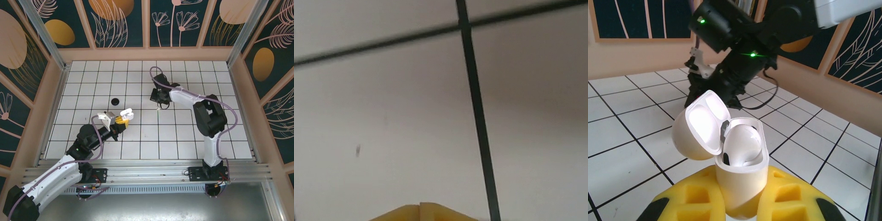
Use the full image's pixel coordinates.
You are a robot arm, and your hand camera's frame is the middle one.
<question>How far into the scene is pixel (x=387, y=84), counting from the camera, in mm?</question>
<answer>140 mm</answer>
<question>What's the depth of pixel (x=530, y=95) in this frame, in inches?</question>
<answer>5.0 in</answer>
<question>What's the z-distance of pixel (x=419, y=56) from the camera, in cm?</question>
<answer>13.5 cm</answer>
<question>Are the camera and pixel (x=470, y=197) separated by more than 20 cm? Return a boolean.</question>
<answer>False</answer>
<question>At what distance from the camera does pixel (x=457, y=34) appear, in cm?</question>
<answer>13.0 cm</answer>
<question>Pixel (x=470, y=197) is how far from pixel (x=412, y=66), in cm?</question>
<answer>5.7 cm</answer>
